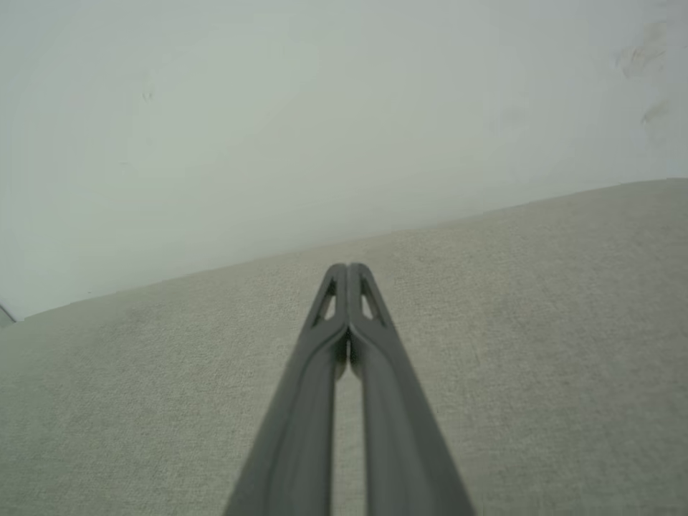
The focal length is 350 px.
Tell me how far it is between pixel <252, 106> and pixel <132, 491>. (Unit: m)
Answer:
0.513 m
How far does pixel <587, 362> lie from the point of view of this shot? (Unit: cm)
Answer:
21.7 cm
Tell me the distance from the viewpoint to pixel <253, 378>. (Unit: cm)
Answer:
28.4 cm
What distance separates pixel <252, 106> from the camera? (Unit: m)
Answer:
0.553 m
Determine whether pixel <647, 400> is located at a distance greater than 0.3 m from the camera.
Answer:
no
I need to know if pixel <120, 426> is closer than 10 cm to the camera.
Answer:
no
